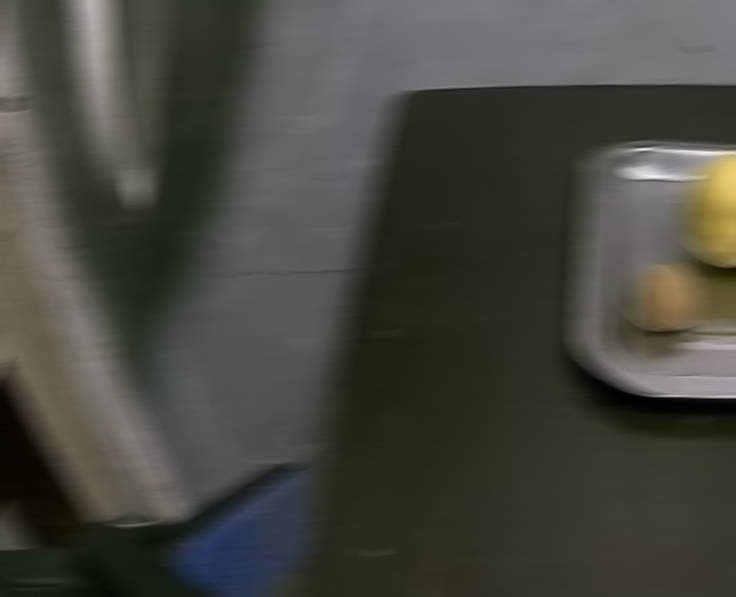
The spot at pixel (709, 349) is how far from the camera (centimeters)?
32.7 cm
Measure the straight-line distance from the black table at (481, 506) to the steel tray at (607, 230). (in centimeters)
15.9 cm
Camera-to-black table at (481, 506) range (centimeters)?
28.4 cm
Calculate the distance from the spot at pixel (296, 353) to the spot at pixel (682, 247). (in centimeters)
41.4 cm
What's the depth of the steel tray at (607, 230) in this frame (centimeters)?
37.9 cm
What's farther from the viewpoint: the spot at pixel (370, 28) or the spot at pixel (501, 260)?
the spot at pixel (370, 28)
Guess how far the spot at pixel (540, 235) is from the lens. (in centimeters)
41.1 cm
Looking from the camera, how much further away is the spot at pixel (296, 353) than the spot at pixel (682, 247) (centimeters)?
34.6 cm
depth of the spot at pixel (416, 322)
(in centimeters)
37.0 cm
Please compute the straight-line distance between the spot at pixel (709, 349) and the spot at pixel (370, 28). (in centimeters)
33.3 cm
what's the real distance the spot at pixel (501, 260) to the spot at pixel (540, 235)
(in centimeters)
3.0 cm
